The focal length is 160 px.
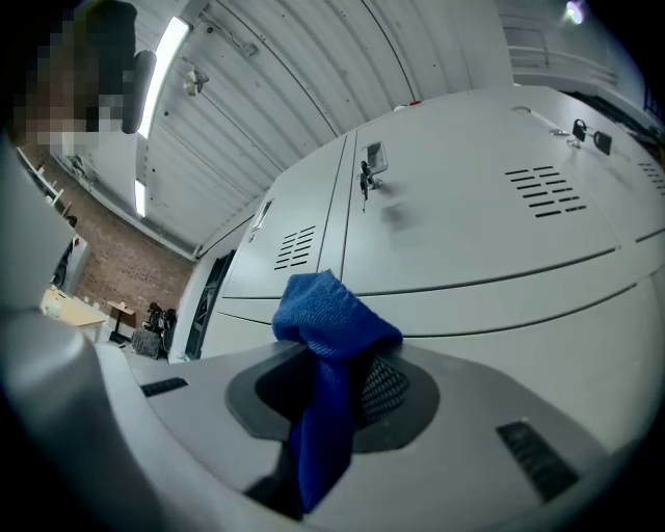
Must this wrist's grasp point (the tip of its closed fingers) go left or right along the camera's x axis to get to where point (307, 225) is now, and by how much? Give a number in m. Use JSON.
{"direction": "left", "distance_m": 0.032}

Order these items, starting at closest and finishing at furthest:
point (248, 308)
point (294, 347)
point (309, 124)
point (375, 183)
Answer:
point (294, 347) → point (375, 183) → point (248, 308) → point (309, 124)

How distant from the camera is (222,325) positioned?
0.777 ft

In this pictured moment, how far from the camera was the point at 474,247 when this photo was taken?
92mm

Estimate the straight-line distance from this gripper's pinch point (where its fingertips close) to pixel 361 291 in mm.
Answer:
47

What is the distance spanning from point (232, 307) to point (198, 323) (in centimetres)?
335.2

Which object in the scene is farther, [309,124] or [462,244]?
[309,124]

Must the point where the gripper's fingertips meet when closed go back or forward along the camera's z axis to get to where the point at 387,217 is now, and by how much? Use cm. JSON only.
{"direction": "forward", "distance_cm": 4.4}

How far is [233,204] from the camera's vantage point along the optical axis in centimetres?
205.9

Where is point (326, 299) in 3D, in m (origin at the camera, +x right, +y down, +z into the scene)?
(-0.004, 0.021, 0.084)

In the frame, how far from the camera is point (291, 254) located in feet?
0.70

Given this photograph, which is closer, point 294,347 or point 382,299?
point 294,347

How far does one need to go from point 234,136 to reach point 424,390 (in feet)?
6.81

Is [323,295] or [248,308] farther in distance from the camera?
[248,308]

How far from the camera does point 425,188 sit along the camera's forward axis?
0.460 feet

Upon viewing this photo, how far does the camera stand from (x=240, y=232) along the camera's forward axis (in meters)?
2.25

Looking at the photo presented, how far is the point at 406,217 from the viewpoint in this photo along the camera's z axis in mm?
137

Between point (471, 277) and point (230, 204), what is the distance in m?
2.73

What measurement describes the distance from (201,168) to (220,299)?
2.30 m

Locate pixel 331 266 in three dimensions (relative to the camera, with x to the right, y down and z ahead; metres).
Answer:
(-0.002, 0.005, 0.161)

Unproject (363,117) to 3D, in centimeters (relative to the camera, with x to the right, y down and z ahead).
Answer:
(25.8, -125.0, 106.9)

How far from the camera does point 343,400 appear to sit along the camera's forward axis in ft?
0.25

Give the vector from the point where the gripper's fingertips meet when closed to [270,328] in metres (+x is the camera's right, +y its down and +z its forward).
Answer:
(-0.066, 0.026, 0.060)

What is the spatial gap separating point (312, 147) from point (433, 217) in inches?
66.15

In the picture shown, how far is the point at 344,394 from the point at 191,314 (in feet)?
12.70

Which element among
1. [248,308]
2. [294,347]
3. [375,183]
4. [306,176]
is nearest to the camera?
[294,347]

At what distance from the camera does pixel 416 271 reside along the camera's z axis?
0.11 m
